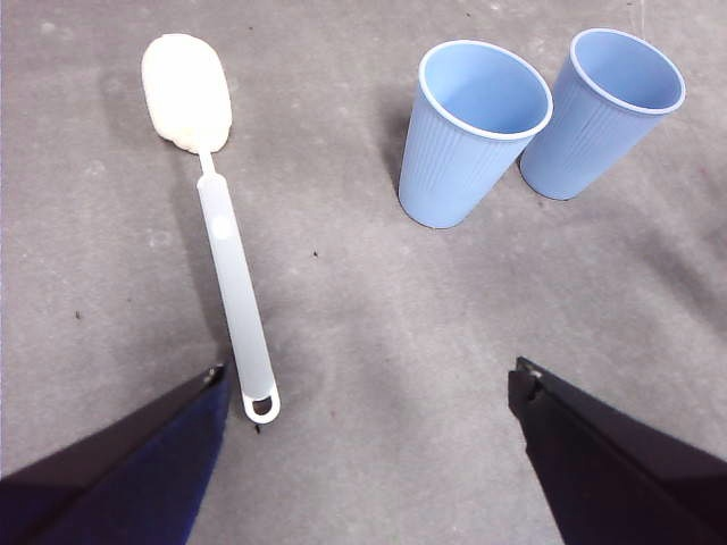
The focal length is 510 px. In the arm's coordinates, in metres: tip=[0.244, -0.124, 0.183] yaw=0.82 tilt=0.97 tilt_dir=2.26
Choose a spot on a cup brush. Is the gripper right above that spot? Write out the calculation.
Cup brush: at (228, 261)
Going straight down, the gripper lands at: (312, 504)
Error right in the picture ~ -0.061 m
Error up in the picture ~ 0.129 m
Picture right, in the arm's axes = (cos(yaw), sin(yaw)) = (cos(0.82), sin(0.82)) = (0.682, 0.731)
Picture up, in the arm's axes = (-sin(yaw), cos(yaw)) = (-0.731, 0.682)
Move = error right * picture right + error up * picture up = -0.061 * (0.682, 0.731) + 0.129 * (-0.731, 0.682) = (-0.136, 0.043) m
New position = tip + move = (0.244, -0.124) + (-0.136, 0.043) = (0.108, -0.081) m
Distance to move = sqrt((-0.136)**2 + 0.043**2) = 0.143 m
Lined up (within 0.02 m)? 0.143 >= 0.02, so no
